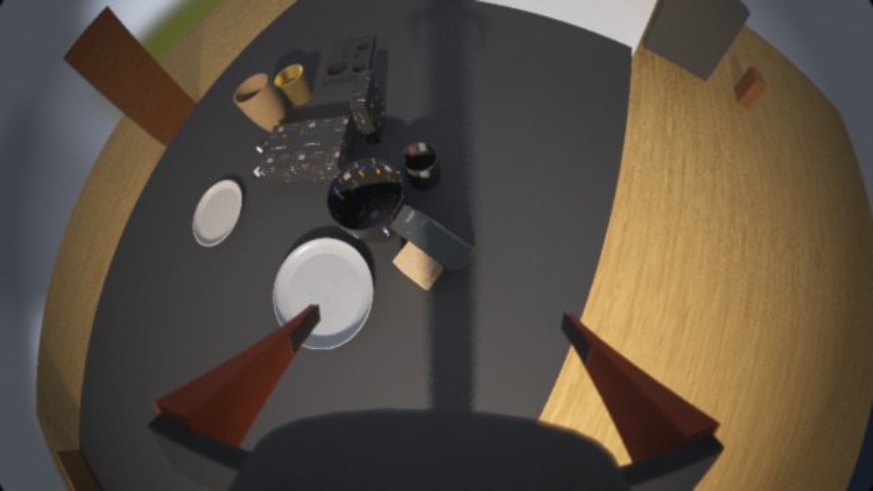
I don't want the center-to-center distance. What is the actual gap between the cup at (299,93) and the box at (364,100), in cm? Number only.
16.8

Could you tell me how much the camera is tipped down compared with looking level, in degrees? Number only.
72

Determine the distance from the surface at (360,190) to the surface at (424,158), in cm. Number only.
11.9

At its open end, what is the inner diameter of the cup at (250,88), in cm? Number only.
7.6

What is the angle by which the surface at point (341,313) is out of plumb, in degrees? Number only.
90

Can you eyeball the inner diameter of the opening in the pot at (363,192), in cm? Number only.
11.0

